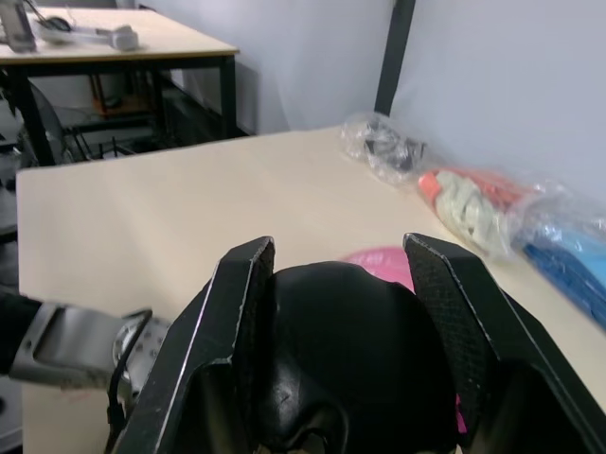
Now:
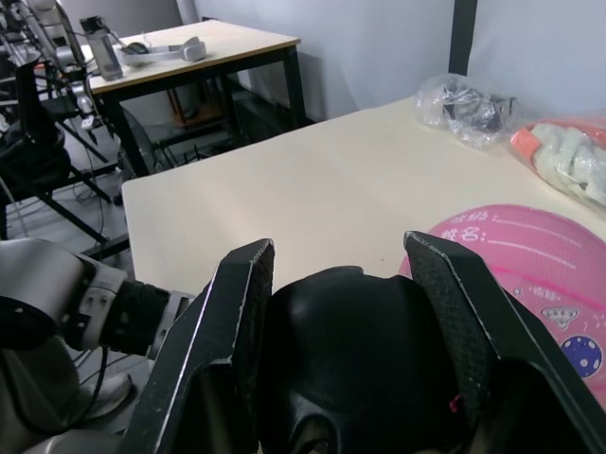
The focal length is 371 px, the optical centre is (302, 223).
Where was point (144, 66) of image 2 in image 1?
[64, 45]
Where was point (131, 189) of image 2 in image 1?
[28, 180]
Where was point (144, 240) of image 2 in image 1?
[37, 239]
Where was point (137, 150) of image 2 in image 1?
[43, 134]
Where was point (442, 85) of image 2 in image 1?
[366, 122]
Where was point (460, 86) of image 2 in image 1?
[381, 125]
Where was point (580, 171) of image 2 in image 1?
[470, 218]
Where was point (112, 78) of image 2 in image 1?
[22, 50]
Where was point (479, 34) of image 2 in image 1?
[403, 80]
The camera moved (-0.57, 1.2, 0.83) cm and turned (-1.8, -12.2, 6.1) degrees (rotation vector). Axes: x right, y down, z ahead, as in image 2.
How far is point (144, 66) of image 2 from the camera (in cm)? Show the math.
Same point in image 1: (64, 45)
Lens distortion: small
Corrected for the turn = (64, 45) rotated by (1.8, 12.2, -6.1) degrees = (145, 70)
Parallax in y = 70 - 66 = 4 px, too small to triangulate
Estimated depth ~ 146.0 cm
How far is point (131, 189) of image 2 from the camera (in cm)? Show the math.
Same point in image 1: (28, 180)
Lens distortion: small
Corrected for the turn = (28, 180) rotated by (1.8, 12.2, -6.1) degrees = (131, 196)
Parallax in y = 196 - 189 = 7 px, too small to triangulate
Estimated depth ~ 76.4 cm
